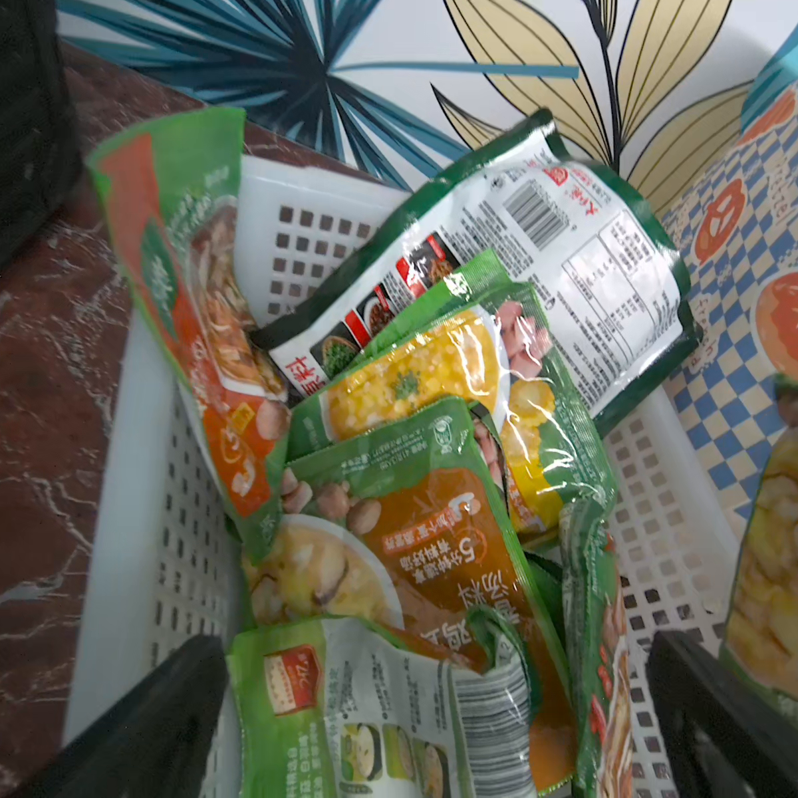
For this frame, decide whether the end effector is aligned with the bag near (164, 170) to within 5 centimetres. Format: JSON
Answer:
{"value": false}
how far do I still have to push forward to be even with the white basket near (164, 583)
In centimetres, please. Format: JSON
Answer:
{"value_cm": 3.4}
Gripper needs to face the green packet near (572, 228). What's the shift across and up/down? In centimetres, please. Format: JSON Count right and down as positive.
Answer:
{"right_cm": 7.1, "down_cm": -5.7}
tcp to the green packet near (572, 228) along the approach axis, how far
In centimetres, please. Format: JSON
Answer:
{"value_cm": 18.1}
side-to-side offset of the white basket from fingertips
In centimetres, please. Format: JSON Use signs: + is right.
Answer:
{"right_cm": -8.2}
how far do I still have to push forward to be even with the bag near (164, 170)
In centimetres, please. Format: JSON
Answer:
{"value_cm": 10.7}
